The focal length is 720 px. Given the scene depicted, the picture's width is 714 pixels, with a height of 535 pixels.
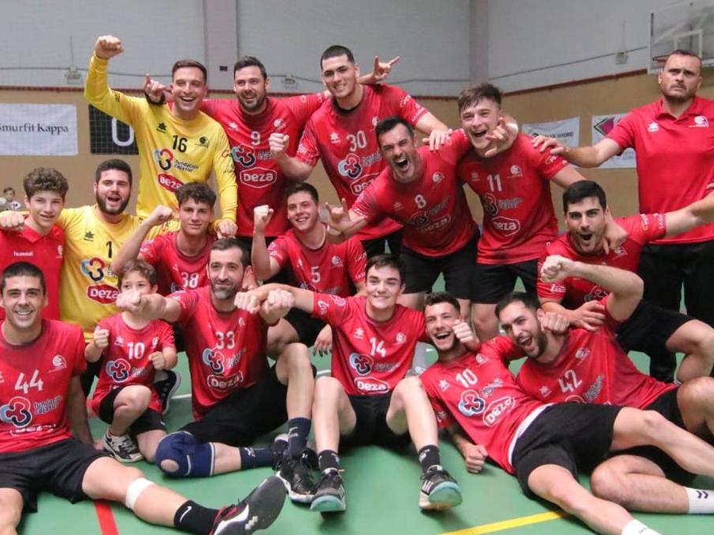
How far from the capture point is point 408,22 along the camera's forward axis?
710 inches

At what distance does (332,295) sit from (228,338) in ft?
2.57

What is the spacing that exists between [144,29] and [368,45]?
5245 millimetres

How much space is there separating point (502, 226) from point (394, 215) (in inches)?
30.6

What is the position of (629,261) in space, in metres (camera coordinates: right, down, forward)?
(1.65, -0.04, 4.34)

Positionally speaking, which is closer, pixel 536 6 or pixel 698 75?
pixel 698 75

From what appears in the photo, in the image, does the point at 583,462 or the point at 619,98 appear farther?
the point at 619,98

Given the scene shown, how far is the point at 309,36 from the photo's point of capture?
17068 millimetres

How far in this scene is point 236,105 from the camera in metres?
5.79

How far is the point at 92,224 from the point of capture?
4.98 m

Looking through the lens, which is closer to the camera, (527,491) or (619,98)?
(527,491)

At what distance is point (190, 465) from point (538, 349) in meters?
2.05

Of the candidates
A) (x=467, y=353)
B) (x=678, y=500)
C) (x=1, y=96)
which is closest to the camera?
(x=678, y=500)

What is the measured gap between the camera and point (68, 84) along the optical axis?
15.2 m

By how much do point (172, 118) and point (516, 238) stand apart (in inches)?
109

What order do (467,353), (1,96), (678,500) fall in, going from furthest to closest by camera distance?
(1,96)
(467,353)
(678,500)

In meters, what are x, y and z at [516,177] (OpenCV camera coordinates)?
(1.11, -0.62, 4.99)

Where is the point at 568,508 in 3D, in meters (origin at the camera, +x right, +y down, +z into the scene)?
(0.98, 1.12, 3.34)

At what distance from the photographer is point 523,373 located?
419 cm

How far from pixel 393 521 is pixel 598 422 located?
1153 mm

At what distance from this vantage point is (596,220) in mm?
4041

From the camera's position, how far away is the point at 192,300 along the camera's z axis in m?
4.43

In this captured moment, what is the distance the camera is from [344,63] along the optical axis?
5407mm
